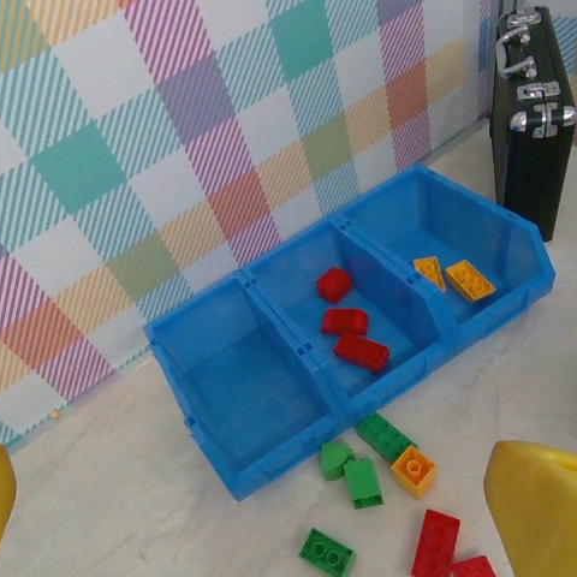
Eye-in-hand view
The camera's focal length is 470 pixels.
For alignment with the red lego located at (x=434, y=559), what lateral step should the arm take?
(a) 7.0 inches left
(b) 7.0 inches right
b
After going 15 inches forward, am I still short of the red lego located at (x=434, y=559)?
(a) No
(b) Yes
a
